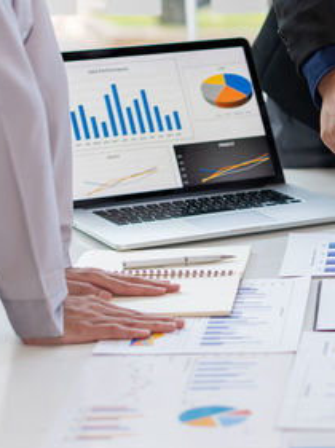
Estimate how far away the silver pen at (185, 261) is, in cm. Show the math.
Edge pixels: (122, 265), (232, 258)
Actual span across the line of sight: about 16.5 cm
Span in pixels = sqrt((232 - 122)^2 + (265 - 258)^2) = 110 px
Focal length: about 960 px
Distance from the camera = focal length * actual span / span in pixels = 960 * 16.5 / 110 = 144.0 cm
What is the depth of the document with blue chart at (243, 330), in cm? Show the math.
Edge pixels: (95, 346), (299, 339)
Actual span across the line of sight: about 25.2 cm
Span in pixels = sqrt((299 - 95)^2 + (346 - 339)^2) = 204 px
Distance from the camera = focal length * actual span / span in pixels = 960 * 25.2 / 204 = 118.6 cm
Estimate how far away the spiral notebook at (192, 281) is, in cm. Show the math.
Edge pixels: (75, 265), (248, 259)
Actual span across the line of sight: about 24.7 cm
Span in pixels = sqrt((248 - 75)^2 + (265 - 259)^2) = 173 px
Distance from the camera = focal length * actual span / span in pixels = 960 * 24.7 / 173 = 137.1 cm
